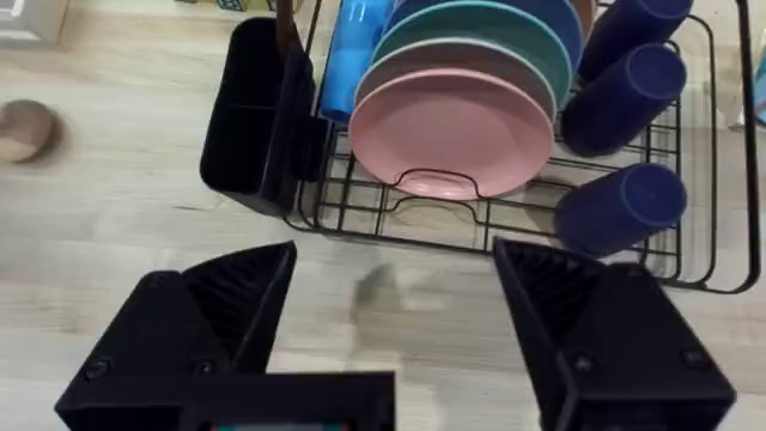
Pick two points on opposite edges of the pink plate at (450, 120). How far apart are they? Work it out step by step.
True span ≈ 17.1 cm
Opposite edges: (350, 134), (552, 134)
Span in pixels = 552 - 350 = 202 px
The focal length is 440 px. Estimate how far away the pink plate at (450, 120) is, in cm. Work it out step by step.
Depth = focal length × true span / span in pixels = 440 × 17.1 / 202 = 37.2 cm
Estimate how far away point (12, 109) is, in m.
0.48
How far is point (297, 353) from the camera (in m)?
0.43
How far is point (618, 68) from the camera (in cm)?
36.9
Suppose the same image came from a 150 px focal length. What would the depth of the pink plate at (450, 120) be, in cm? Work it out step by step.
Depth = focal length × true span / span in pixels = 150 × 17.1 / 202 = 12.7 cm
